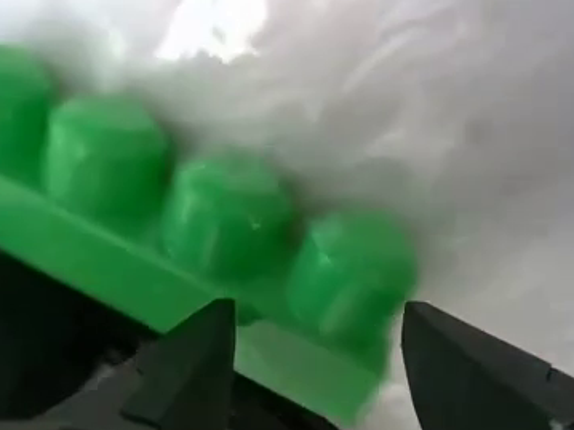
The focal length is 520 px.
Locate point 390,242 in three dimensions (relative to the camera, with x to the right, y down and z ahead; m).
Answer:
(0.024, 0.006, 0.120)

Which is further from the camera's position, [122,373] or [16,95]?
[16,95]

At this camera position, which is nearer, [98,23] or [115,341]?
[98,23]

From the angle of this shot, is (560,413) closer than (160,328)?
Yes

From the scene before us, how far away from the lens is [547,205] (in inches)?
4.61

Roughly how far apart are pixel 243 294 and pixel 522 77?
7.3 cm

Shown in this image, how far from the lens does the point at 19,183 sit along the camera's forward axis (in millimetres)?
119

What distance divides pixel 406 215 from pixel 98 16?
0.090 m

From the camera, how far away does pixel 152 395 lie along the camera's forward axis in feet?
0.210

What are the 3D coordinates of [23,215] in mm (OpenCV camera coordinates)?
(-64, 0, 121)

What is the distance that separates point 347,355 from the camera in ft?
0.383

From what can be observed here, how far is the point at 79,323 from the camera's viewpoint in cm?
13.8

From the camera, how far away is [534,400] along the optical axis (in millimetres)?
64

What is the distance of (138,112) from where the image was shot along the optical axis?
0.409 ft

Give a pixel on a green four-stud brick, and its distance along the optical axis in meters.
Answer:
(139, 230), 0.122 meters

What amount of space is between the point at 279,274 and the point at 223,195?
0.025 m

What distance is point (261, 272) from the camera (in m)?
0.122

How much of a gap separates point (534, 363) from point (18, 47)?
5.31 inches
